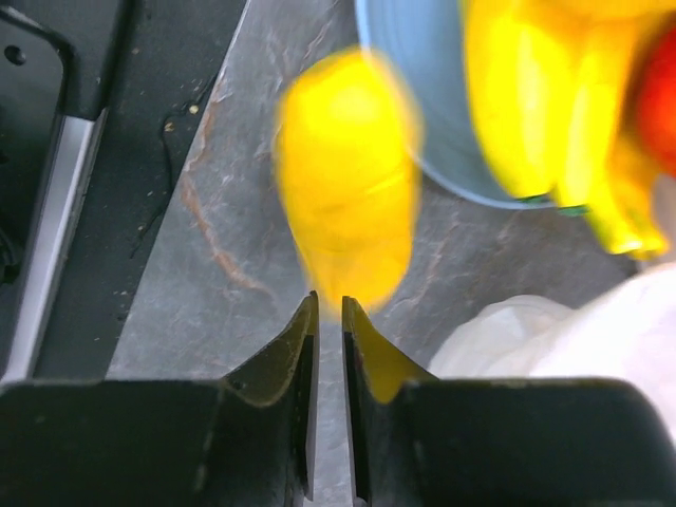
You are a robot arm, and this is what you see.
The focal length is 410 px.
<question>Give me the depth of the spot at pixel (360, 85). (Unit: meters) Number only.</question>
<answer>0.116</answer>
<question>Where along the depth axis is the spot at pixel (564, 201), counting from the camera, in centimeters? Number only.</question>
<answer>14.3</answer>
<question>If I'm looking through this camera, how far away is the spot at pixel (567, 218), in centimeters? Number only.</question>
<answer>25.3</answer>
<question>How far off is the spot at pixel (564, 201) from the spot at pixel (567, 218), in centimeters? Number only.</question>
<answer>12.7</answer>
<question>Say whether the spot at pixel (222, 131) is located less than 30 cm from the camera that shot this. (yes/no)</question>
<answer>yes</answer>
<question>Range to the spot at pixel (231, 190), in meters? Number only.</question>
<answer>0.198</answer>
